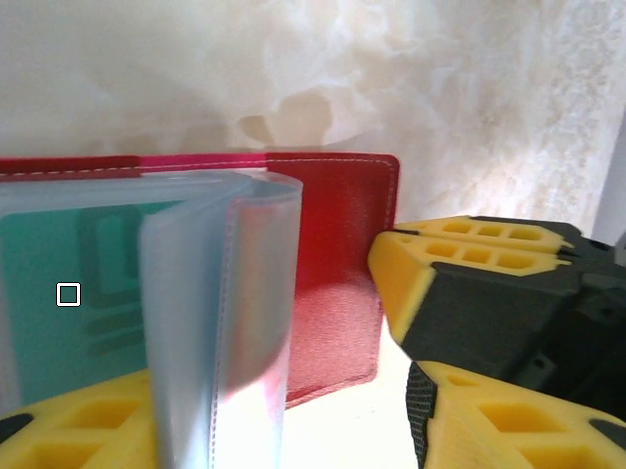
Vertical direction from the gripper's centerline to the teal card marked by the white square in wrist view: Up
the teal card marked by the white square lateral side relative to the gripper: Left
